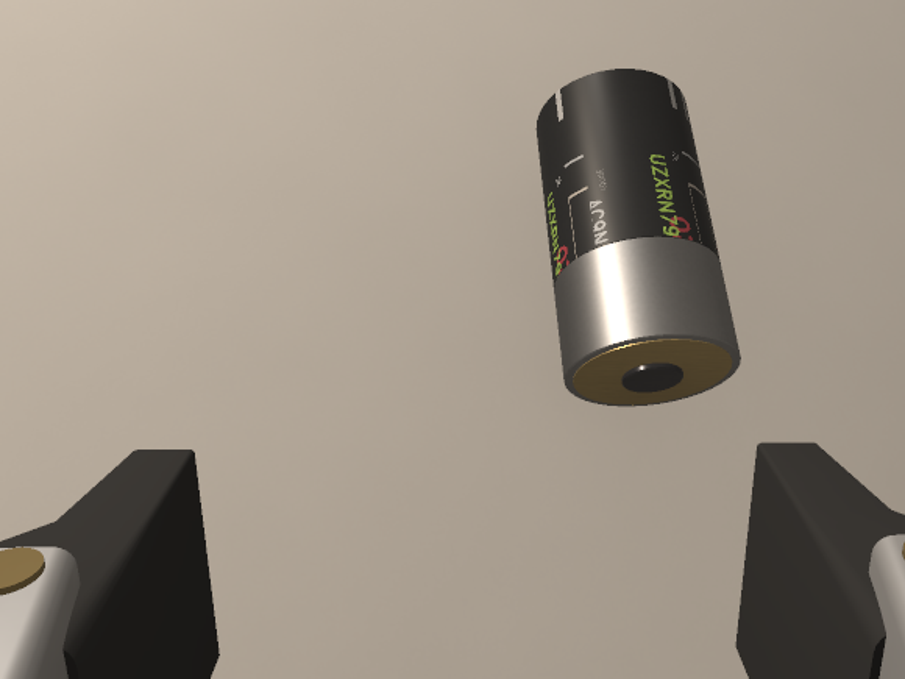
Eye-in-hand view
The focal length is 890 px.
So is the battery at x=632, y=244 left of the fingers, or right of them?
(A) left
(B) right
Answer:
B
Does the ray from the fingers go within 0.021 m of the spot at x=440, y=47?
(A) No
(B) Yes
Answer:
A
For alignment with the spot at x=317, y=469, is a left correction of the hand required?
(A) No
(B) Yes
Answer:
B
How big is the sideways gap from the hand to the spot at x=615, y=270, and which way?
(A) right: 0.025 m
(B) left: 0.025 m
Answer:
A
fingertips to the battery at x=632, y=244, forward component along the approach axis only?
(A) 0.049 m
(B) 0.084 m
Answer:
B
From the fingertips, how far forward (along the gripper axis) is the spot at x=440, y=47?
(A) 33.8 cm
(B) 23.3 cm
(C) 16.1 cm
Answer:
C
